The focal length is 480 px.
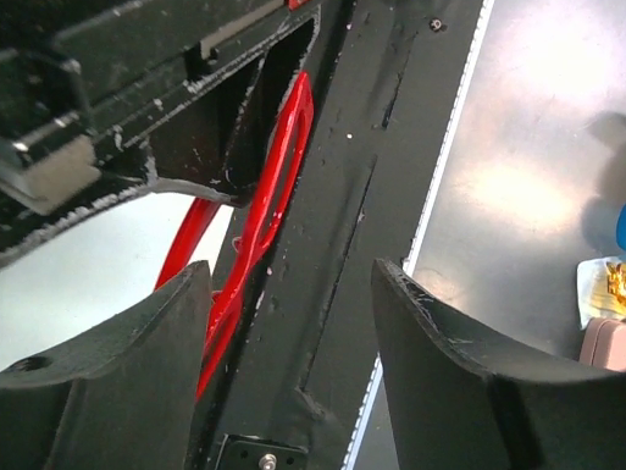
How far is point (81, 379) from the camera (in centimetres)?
6.4

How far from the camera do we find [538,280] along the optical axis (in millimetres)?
485

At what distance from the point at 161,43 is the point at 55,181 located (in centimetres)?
2.6

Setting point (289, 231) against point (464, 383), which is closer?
point (464, 383)

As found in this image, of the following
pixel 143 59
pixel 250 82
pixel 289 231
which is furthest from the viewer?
pixel 289 231

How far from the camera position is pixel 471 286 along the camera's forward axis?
0.458 metres

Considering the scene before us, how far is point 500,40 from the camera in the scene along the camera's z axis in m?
0.452

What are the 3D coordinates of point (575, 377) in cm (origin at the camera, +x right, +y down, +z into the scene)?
(3.8, 2.1, 7.1)

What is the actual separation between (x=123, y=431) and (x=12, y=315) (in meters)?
0.301

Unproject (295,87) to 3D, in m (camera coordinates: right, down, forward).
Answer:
(-0.005, -0.046, 0.147)

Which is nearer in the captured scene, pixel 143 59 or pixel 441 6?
pixel 143 59

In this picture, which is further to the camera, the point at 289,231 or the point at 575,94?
the point at 575,94

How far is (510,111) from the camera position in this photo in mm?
462

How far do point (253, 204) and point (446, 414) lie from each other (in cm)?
9.5

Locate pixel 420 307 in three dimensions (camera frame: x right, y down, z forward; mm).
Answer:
(24, 16, 110)

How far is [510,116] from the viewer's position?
46.2 cm

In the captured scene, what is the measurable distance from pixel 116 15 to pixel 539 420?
0.229 feet

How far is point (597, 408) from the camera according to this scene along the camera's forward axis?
0.148ft

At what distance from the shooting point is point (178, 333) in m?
0.107

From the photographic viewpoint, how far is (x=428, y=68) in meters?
0.424

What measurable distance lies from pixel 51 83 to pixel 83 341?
0.181 feet

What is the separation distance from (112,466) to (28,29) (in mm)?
60

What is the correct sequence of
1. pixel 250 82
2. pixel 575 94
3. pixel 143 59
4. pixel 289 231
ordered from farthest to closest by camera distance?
pixel 575 94
pixel 289 231
pixel 250 82
pixel 143 59
